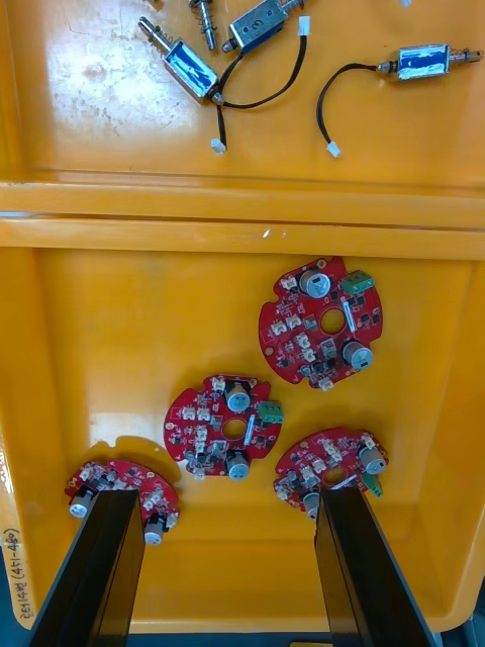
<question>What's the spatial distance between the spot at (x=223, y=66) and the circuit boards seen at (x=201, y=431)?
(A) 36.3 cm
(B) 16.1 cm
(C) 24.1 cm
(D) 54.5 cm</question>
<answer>C</answer>
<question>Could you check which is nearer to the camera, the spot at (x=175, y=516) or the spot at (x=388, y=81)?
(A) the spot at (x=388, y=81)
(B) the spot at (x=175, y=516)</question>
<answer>A</answer>
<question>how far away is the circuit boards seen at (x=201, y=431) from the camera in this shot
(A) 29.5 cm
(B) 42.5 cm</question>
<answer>A</answer>
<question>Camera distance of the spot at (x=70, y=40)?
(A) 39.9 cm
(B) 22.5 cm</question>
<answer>B</answer>
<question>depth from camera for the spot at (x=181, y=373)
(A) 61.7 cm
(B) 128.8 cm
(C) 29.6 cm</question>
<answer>C</answer>
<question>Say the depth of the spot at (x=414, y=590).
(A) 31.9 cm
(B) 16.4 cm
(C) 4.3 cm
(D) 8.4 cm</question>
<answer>A</answer>
